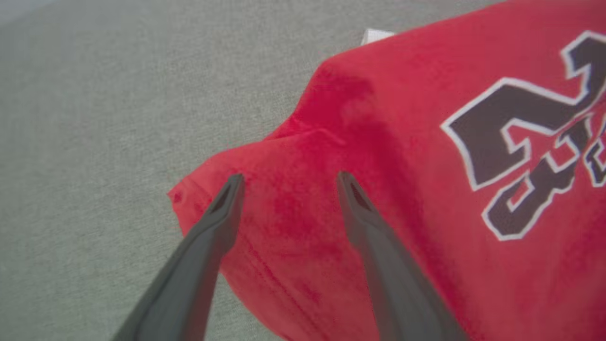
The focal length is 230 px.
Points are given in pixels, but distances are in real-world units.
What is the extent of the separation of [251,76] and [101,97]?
4.76 inches

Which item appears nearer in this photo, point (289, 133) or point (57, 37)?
point (289, 133)

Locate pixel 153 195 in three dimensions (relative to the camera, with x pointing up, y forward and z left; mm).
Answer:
(-21, 150, 97)

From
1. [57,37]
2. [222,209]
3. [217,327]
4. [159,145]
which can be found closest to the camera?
[222,209]

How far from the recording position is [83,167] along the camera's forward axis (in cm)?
15.9

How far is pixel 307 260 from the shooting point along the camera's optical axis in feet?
0.42

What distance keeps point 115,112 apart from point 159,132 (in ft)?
0.15

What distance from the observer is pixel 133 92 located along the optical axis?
0.17m

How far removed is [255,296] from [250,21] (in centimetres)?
19.8

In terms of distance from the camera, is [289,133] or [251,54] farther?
[251,54]

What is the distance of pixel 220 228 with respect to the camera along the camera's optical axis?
0.251 ft

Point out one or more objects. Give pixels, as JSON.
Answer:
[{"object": "garment", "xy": [402, 119]}]

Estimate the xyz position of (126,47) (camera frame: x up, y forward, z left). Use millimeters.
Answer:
(98, 188, 148)

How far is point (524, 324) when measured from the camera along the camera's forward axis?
0.366 feet

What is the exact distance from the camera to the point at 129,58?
18.3 cm

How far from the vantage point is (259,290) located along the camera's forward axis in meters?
0.13

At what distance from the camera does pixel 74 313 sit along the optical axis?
13.7 centimetres

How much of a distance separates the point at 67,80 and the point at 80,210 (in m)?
0.12
